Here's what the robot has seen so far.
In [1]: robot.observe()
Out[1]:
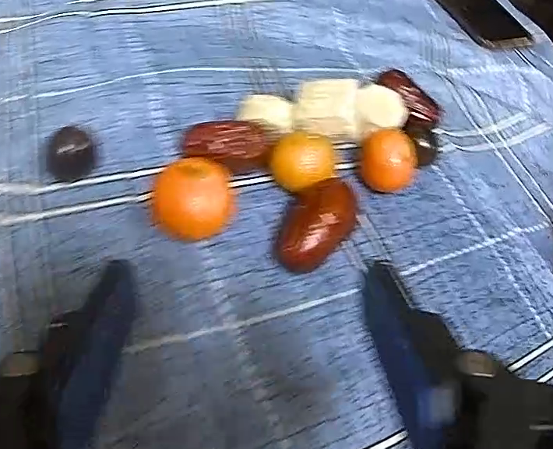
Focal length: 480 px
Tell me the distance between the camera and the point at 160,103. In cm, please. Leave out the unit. 25
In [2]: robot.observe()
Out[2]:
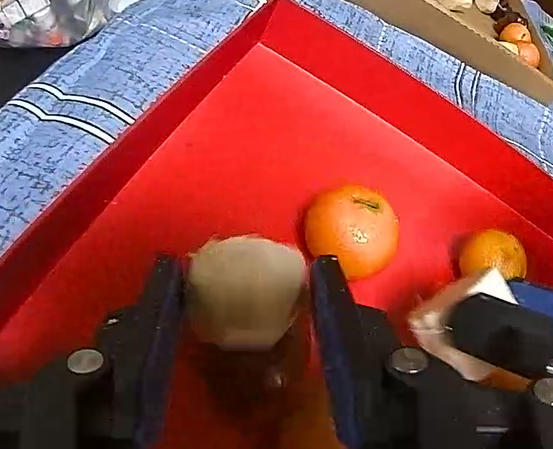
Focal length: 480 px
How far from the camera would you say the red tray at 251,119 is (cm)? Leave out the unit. 21
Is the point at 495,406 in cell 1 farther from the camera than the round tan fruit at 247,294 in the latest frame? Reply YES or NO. NO
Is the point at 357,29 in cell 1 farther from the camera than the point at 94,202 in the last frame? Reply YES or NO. YES
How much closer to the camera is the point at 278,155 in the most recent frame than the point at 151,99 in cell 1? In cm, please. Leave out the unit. 5
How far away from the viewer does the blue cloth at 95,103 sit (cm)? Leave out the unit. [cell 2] 19
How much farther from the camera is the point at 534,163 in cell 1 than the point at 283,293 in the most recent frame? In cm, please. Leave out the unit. 20
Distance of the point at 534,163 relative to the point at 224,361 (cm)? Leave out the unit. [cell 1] 27
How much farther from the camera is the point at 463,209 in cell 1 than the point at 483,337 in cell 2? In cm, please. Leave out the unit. 14
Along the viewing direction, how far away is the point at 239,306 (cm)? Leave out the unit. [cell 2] 12
